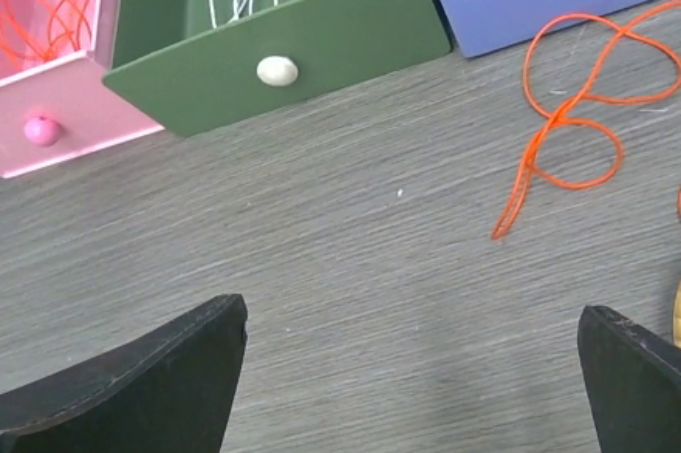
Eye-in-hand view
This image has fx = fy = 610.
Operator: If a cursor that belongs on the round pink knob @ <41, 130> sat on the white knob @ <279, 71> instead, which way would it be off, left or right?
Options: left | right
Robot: right
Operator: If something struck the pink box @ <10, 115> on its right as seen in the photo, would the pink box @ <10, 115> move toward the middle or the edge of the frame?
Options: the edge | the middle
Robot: the edge
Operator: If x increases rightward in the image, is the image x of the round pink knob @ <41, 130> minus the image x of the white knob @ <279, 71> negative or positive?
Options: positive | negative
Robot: negative
